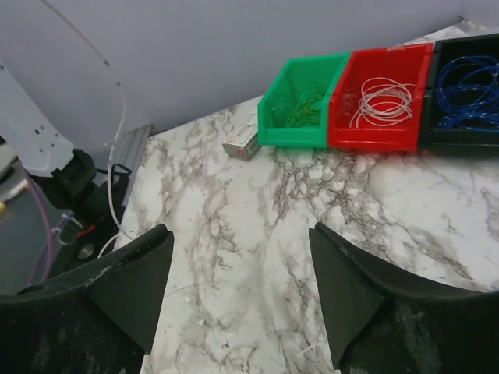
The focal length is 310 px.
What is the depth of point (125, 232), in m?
0.54
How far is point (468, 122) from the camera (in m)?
0.42
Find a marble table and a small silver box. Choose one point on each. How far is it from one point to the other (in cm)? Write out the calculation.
Marble table: pixel (234, 233), depth ~ 44.7 cm
Small silver box: pixel (242, 144), depth ~ 53.0 cm
Gap in the image plane ~ 14.2 cm
Depth gap = 53.0 - 44.7 = 8.3 cm
Total distance = sqrt(gap in the image plane**2 + depth gap**2) = sqrt(14.2**2 + 8.3**2) = 16.4 cm
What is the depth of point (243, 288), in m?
0.38
